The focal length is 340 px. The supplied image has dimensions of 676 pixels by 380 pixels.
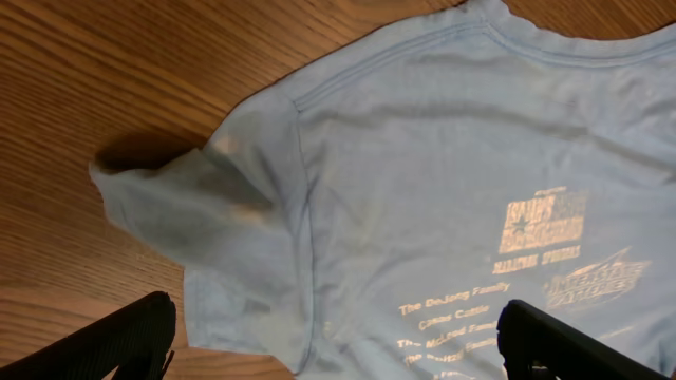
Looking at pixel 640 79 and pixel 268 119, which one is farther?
pixel 640 79

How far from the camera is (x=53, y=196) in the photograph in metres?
0.209

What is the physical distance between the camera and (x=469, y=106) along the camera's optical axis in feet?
0.860

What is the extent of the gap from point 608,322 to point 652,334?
80 millimetres

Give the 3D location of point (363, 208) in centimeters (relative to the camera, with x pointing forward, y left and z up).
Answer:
(26.4, -1.9, -1.4)

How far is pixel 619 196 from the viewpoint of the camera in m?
0.329

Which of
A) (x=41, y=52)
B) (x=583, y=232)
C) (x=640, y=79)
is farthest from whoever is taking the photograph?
(x=583, y=232)

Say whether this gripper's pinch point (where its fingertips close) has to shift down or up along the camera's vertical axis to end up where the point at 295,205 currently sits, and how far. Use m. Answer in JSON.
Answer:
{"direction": "up", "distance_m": 0.023}

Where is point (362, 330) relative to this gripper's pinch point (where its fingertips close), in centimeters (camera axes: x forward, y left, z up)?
(19.9, -2.1, -8.7)

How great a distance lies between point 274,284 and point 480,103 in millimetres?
210

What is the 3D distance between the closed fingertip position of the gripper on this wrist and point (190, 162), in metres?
0.162

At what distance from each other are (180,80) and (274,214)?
10.6 centimetres

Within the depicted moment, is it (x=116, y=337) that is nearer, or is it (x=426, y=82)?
(x=116, y=337)

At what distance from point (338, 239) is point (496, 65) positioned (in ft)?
0.586

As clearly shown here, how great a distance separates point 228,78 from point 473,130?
18.5cm

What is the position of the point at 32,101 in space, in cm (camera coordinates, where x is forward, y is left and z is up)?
(19.3, 17.5, 5.1)

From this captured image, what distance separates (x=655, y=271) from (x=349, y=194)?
1.218ft

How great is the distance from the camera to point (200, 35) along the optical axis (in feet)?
0.673

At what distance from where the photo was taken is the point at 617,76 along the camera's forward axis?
0.289m

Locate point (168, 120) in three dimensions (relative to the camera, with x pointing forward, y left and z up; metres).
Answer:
(0.214, 0.107, 0.044)

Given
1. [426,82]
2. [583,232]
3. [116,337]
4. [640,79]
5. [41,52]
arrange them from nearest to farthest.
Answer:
[116,337]
[41,52]
[426,82]
[640,79]
[583,232]

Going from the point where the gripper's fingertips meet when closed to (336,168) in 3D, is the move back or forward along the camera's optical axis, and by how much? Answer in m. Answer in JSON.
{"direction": "forward", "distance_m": 0.154}

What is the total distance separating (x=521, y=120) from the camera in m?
0.278

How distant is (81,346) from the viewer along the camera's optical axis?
0.062 metres

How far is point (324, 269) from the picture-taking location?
26.9 centimetres

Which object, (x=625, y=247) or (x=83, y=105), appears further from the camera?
(x=625, y=247)

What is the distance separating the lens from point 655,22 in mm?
284
